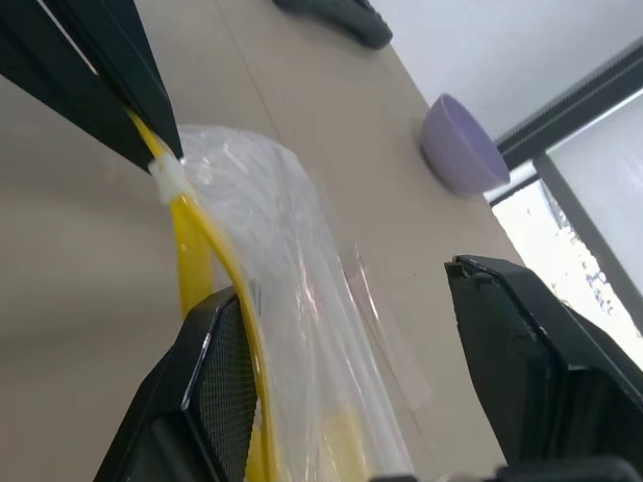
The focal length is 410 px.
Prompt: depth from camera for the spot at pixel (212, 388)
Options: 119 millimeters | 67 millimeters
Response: 67 millimeters

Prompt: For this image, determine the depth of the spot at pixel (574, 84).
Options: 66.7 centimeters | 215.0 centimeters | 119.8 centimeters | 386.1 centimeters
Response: 66.7 centimeters

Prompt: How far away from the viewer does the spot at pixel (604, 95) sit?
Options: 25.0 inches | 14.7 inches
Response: 25.0 inches

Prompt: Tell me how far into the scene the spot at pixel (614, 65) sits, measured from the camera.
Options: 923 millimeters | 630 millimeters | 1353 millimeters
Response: 630 millimeters

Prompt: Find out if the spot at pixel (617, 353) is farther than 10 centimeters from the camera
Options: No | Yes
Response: No

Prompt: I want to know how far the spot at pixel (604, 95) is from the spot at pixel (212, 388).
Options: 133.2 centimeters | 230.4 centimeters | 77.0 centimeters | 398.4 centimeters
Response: 77.0 centimeters

